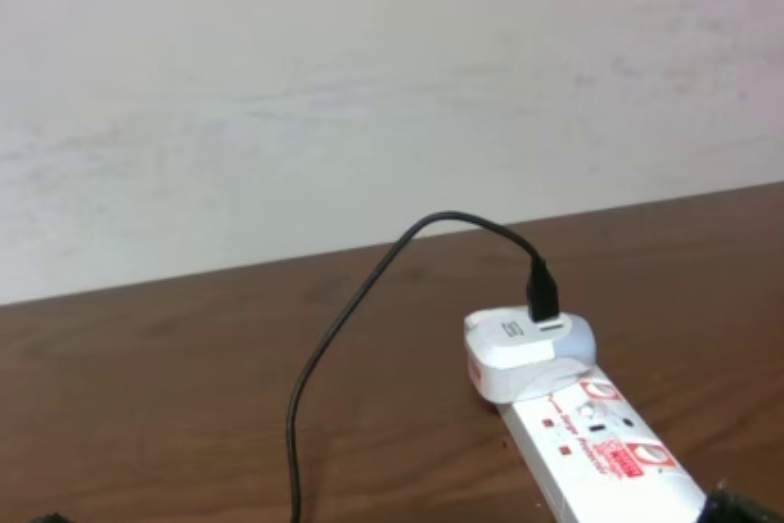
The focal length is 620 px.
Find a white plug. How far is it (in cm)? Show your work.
Position in the image: (531, 357)
Edges: (469, 359), (595, 347)
Span in pixels = √((595 - 469)² + (359 - 347)²) = 127 px
True span ≈ 7.0 cm
Depth = focal length × true span / span in pixels = 620 × 7.0 / 127 = 34.2 cm
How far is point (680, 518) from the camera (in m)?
0.27
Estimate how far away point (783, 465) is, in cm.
31.7
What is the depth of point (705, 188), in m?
0.64
